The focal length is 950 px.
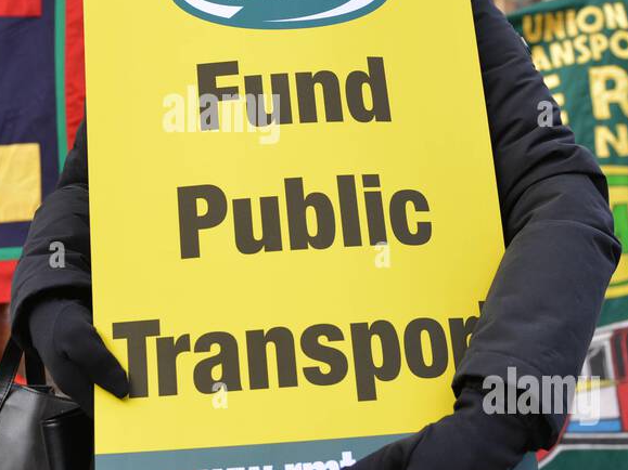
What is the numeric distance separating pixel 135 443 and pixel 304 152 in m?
0.47

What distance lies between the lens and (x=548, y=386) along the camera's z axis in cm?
118

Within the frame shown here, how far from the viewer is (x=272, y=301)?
4.32 ft

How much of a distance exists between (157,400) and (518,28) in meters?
4.64

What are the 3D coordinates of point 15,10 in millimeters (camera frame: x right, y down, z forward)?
(-1082, -816, 3326)

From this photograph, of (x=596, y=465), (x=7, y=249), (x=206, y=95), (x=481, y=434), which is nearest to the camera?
(x=481, y=434)

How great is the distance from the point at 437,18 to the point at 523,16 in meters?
4.09

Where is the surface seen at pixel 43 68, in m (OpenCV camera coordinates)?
(-0.98, -0.60, 3.36)

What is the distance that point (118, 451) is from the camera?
4.14ft

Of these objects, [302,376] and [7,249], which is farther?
[7,249]

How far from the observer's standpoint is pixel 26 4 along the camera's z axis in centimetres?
335

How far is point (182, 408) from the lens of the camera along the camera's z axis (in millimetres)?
1276

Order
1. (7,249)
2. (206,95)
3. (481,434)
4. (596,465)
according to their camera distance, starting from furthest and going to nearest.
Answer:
(596,465) > (7,249) > (206,95) > (481,434)

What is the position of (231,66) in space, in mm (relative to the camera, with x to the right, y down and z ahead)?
(-124, -253, 1408)

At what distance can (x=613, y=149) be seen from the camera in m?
5.06

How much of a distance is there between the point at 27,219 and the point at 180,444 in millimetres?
2173

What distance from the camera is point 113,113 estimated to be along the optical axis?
4.46ft

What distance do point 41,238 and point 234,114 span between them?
1.23 feet

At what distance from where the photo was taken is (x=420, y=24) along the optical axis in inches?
57.9

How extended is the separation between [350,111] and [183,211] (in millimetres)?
291

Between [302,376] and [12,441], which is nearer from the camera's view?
[302,376]

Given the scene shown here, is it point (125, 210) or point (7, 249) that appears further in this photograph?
point (7, 249)

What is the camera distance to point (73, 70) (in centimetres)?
340
